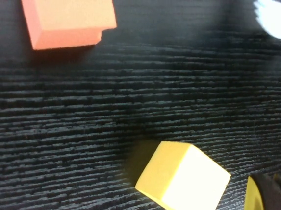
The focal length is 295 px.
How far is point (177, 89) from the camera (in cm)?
21.3
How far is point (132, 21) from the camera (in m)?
0.201
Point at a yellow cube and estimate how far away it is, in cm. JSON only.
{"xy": [184, 188], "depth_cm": 16.5}
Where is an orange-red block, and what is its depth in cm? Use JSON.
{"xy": [69, 22], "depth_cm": 14.4}
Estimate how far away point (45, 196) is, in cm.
16.9
